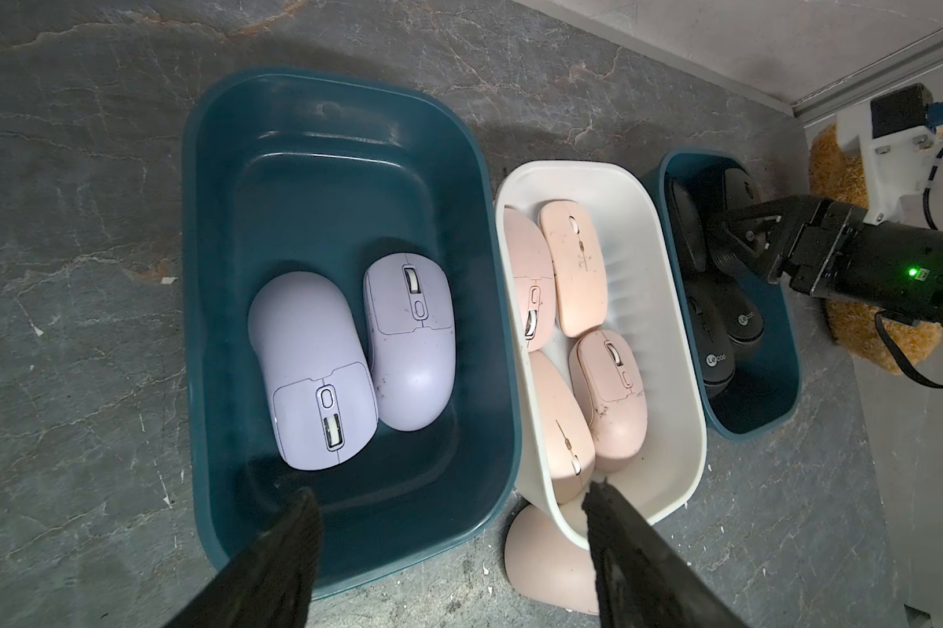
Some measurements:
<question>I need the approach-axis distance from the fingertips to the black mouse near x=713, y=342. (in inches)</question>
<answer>8.5 inches.</answer>
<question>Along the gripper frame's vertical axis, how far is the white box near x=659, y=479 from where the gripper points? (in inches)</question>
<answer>6.7 inches down.</answer>
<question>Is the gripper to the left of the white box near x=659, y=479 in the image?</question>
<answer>Yes.</answer>
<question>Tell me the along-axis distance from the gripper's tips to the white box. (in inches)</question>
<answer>5.8 inches forward.</answer>
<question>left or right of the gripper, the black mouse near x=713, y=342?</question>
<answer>right</answer>
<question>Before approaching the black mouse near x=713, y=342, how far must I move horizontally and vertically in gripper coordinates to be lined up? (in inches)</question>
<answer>8.6 inches right; 3.7 inches down.</answer>
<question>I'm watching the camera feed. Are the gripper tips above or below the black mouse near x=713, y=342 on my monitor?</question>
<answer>Below.</answer>
